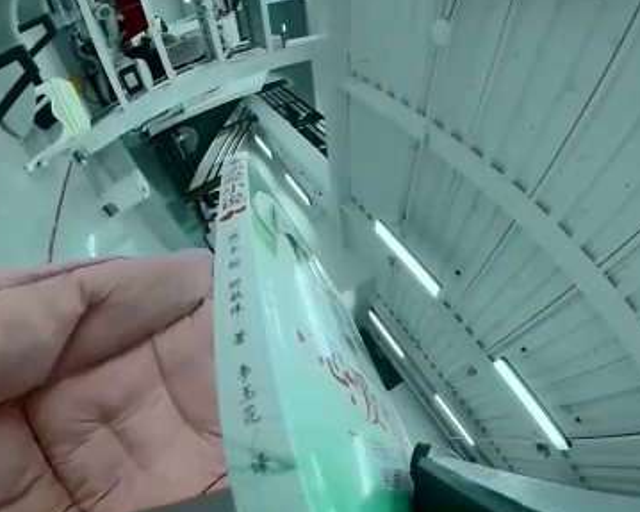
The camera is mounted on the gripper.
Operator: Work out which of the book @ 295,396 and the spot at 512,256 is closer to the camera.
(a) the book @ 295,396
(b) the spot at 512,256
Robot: (a)
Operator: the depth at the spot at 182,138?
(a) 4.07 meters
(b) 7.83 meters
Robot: (a)
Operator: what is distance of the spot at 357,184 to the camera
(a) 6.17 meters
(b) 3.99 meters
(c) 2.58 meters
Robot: (b)
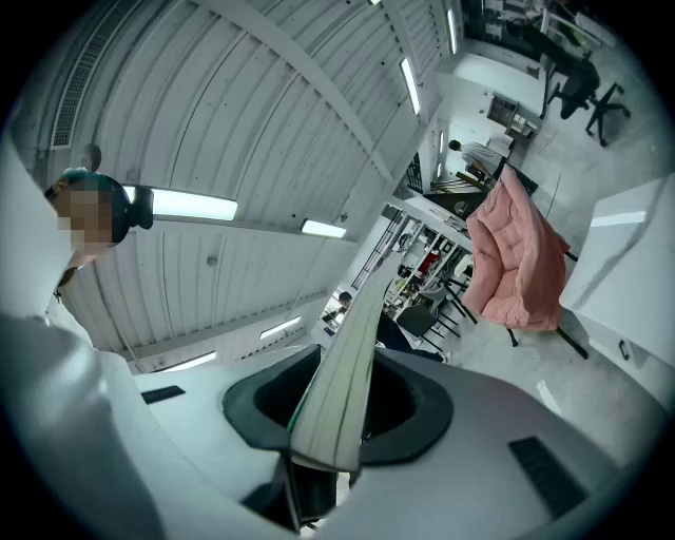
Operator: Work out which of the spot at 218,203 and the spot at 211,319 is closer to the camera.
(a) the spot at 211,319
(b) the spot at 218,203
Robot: (b)
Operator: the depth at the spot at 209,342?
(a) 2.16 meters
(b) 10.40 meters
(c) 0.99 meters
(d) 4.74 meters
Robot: (a)
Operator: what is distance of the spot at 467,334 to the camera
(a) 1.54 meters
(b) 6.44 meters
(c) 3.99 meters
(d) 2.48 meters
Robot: (a)
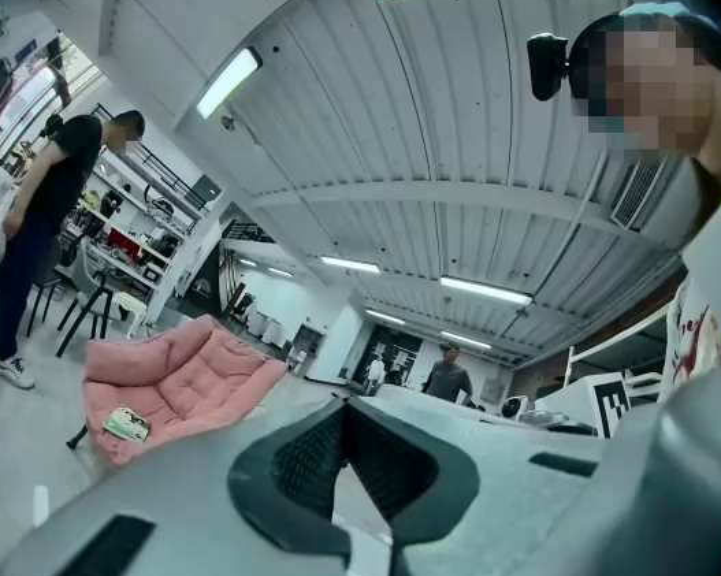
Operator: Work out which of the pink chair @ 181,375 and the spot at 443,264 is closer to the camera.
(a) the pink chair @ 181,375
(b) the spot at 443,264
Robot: (a)
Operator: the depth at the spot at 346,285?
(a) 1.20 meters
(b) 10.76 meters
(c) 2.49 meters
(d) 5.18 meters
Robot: (d)
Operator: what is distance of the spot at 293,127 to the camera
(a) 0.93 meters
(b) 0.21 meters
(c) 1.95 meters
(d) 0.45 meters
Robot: (c)
